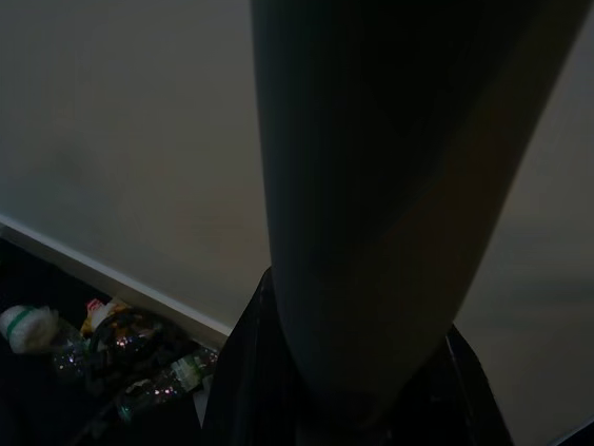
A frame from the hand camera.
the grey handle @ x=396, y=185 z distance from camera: 2.0 inches
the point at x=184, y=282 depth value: 24.7 inches
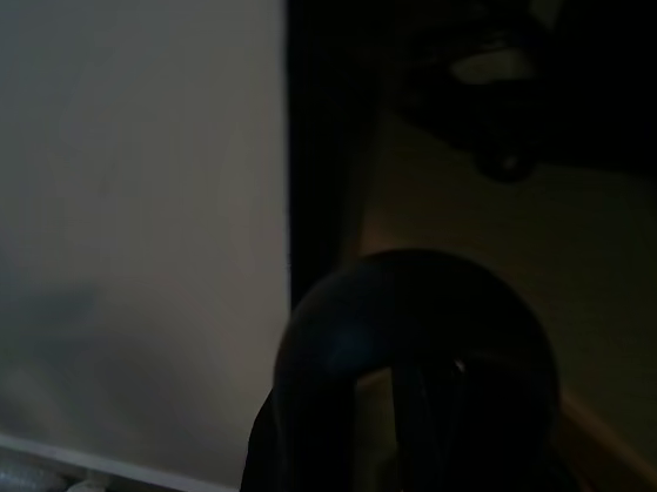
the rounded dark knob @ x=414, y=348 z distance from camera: 2.2 inches
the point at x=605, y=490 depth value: 22.2 inches
